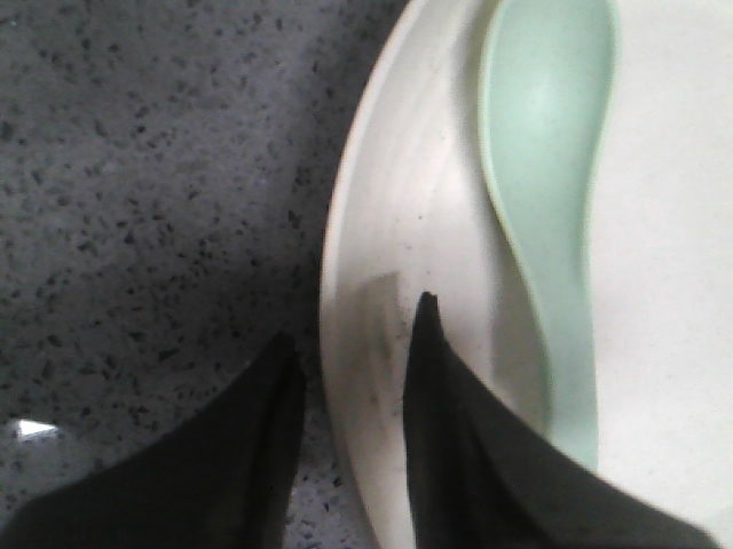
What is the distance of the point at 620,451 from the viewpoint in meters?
0.169

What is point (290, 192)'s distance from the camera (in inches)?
5.32

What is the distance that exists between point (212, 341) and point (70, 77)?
6.5cm

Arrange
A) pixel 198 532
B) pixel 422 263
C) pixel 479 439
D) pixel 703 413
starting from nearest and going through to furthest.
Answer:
pixel 198 532
pixel 479 439
pixel 422 263
pixel 703 413

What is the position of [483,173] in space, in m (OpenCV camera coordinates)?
(0.029, -0.019, 0.141)

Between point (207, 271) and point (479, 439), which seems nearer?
point (479, 439)

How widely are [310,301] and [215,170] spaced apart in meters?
0.038

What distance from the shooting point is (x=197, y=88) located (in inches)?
5.03

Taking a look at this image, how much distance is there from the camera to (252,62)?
0.429 ft

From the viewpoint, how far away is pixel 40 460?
12.2 centimetres

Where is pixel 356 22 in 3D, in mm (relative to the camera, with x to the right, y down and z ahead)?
(-3, -55, 138)

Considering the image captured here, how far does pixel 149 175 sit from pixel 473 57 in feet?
0.260

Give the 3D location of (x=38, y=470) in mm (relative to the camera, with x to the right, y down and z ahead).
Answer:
(-71, 48, 122)

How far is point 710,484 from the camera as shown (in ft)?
0.592

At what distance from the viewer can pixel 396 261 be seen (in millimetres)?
138

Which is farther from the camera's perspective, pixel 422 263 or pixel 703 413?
pixel 703 413

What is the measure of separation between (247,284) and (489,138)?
0.222 ft

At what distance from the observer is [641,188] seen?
0.165m

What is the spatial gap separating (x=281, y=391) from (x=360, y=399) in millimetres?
38

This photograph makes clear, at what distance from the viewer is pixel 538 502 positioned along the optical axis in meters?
0.066

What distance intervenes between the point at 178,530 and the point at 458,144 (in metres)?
0.108

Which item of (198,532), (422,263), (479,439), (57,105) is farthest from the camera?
(422,263)

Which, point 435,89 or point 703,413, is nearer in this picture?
point 435,89
